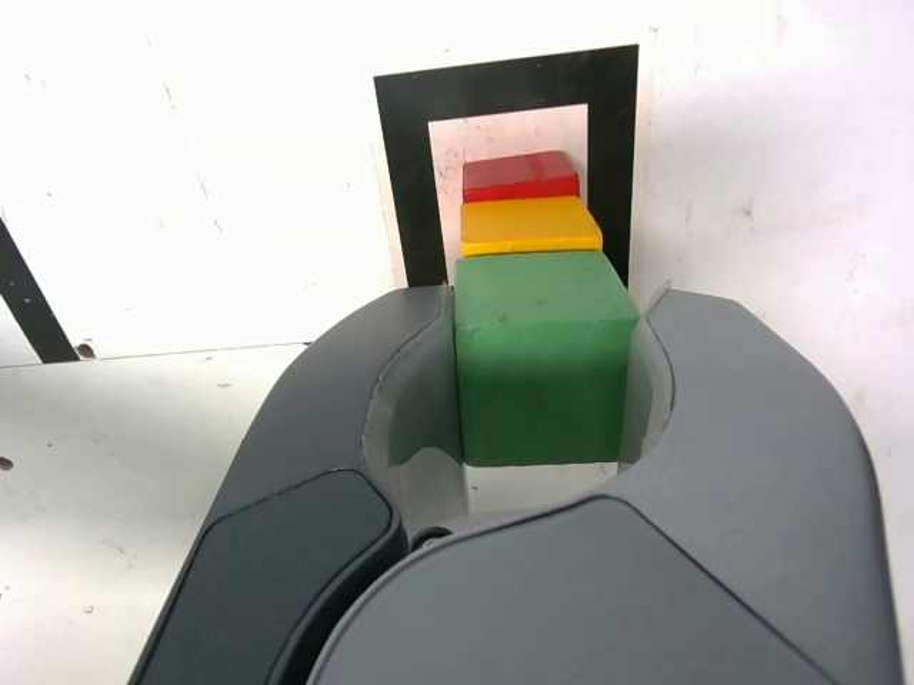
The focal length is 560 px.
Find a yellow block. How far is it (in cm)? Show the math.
Position in the image: (544, 224)
Edge pixels: (462, 229), (595, 223)
Size in the image = √((595 - 462)² + (229 - 223)²) = 133 px
True size ≈ 3.9 cm
Distance from the camera = focal length · true size / size in the image = 560 · 3.9 / 133 = 16.4 cm
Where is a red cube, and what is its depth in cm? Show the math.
Position in the image: (540, 174)
Edge pixels: (463, 179), (576, 173)
Size in the image = √((576 - 463)² + (179 - 173)²) = 113 px
True size ≈ 4.0 cm
Distance from the camera = focal length · true size / size in the image = 560 · 4.0 / 113 = 19.8 cm
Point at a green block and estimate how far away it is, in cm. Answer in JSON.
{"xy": [569, 384], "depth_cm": 11.4}
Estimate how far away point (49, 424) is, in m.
0.296
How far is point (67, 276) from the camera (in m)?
0.251
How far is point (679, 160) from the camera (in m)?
0.221
